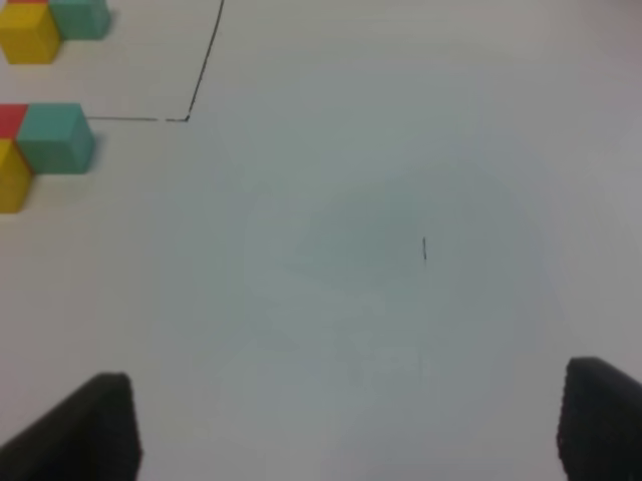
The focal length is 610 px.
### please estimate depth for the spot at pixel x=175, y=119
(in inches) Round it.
21 inches

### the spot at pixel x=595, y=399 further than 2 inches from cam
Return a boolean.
True

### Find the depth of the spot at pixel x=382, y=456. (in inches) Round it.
14 inches

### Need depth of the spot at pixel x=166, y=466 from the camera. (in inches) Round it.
14 inches

